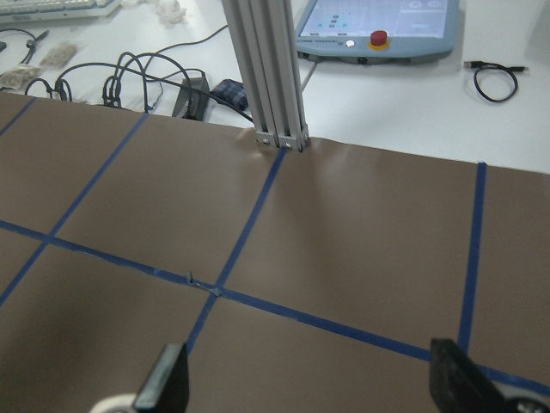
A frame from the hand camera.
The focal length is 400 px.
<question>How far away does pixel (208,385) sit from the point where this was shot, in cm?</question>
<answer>That's 37.1 cm.</answer>
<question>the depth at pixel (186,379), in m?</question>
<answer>About 0.146 m.</answer>
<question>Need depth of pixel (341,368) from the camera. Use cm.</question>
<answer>Roughly 36.0 cm.</answer>
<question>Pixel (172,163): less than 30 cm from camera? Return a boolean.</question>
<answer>False</answer>
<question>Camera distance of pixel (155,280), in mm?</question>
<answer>It's about 445 mm away.</answer>
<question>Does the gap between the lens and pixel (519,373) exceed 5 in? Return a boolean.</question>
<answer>True</answer>
